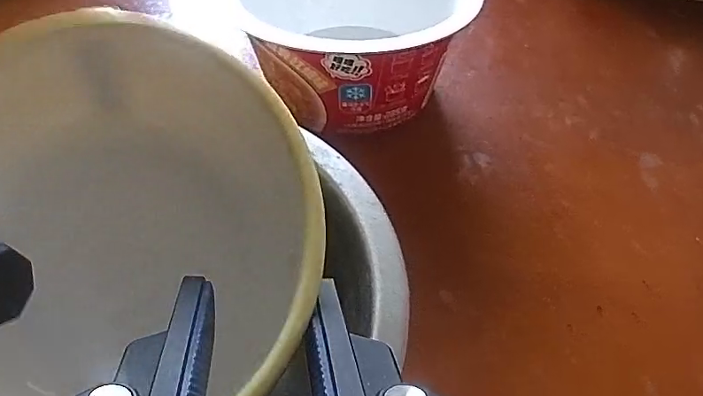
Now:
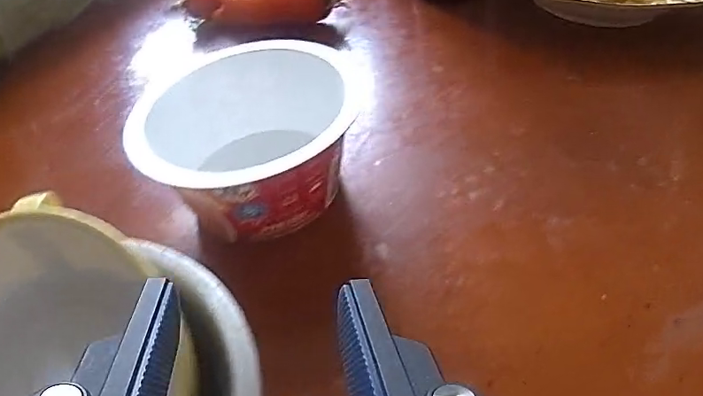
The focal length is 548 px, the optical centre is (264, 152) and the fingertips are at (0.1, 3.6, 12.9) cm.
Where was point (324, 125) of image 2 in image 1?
[436, 19]
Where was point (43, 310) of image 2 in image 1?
[89, 180]
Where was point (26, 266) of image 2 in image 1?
[81, 100]
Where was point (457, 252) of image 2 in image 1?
[557, 173]
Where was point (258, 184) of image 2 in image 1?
[375, 59]
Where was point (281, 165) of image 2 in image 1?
[399, 43]
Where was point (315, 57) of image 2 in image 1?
out of view
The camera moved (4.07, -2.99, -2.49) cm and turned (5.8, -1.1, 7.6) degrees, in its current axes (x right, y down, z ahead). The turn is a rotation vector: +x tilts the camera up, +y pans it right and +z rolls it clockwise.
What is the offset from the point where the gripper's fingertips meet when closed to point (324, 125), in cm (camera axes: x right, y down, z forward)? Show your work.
In image 1: (436, 19)
Lens distortion: small
Without the rotation = (436, 19) rotated by (-5.8, 1.1, -7.6) degrees = (429, 54)
Shift in x = 429 - 324 = 105 px
Pixels from centre = 429 - 264 = 165 px
Depth = (focal length * move right - pixels from centre * move ahead) / shift = (548 * 4.07 - 165 * (-2.49)) / 105 = (2230.36 - (-410.85)) / 105 = 2641.21 / 105 = 25.2 cm
Right of the camera = (x - centre x) * depth / focal length = (324 - 264) * 25.2 / 548 = 2.8 cm
Down from the camera = (y - centre y) * depth / focal length = (125 - 152) * 25.2 / 548 = -1.2 cm
From the fingertips = (right, down, depth) - fingertips = (2.8, -1.2, 25.2) - (0.1, 3.6, 12.9) = (2.7, -4.8, 12.3) cm
Is that point where the fingertips would close? no
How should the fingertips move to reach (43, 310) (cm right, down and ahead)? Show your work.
In image 1: (89, 180)
Lens distortion: too large to triangulate
Estimated depth ~ 18.0 cm
Right of the camera ~ -8.0 cm
Down from the camera ~ 5.7 cm
From the fingertips = (right, down, depth) - fingertips = (-8.0, 5.7, 18.0) - (0.1, 3.6, 12.9) = (-8.1, 2.1, 5.1) cm
Is that point where the fingertips would close? no
